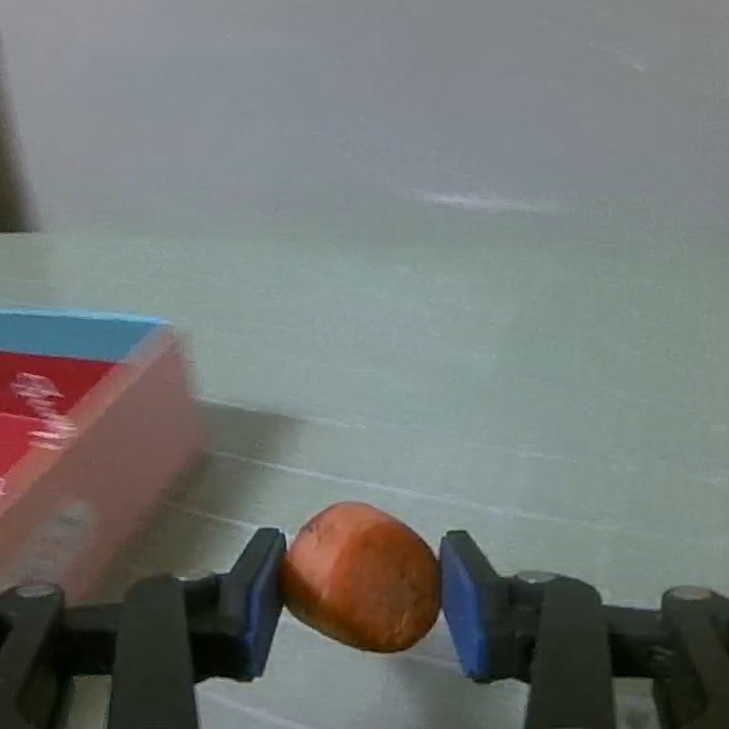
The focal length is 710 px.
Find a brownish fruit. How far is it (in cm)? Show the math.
Position in the image: (357, 575)
Opposite edges: (332, 637), (397, 520)
Apparent size = √((397 - 332)² + (637 - 520)²) = 134 px
Actual size ≈ 2.5 cm
Distance from the camera = focal length · actual size / apparent size = 710 · 2.5 / 134 = 13.2 cm
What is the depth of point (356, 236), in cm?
48.5
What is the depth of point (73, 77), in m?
0.577
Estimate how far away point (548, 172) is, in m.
0.441
